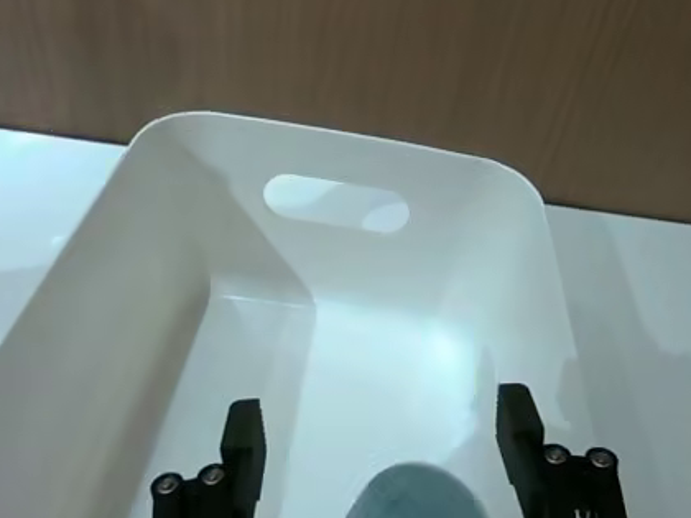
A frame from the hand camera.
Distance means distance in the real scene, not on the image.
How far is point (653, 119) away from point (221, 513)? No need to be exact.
That's roughly 0.41m.
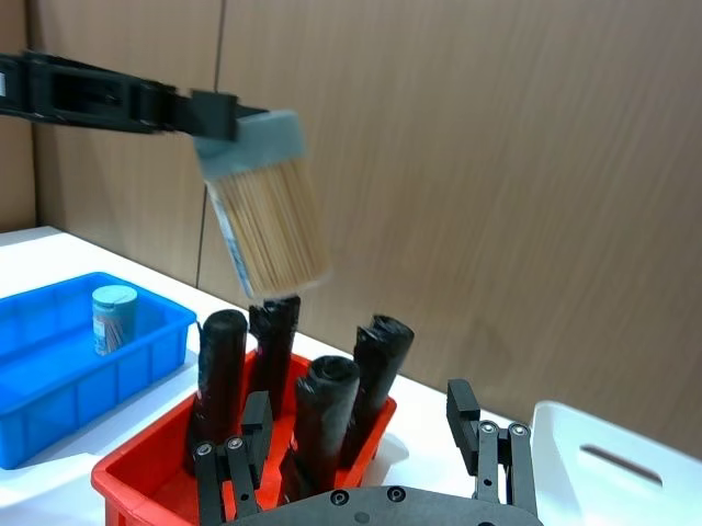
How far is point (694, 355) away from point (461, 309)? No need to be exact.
That's roughly 0.27m.
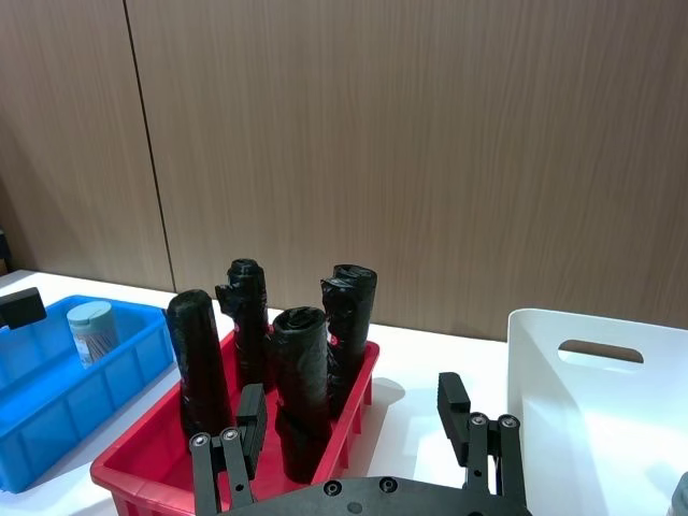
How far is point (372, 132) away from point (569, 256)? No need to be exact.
That's roughly 0.30m.
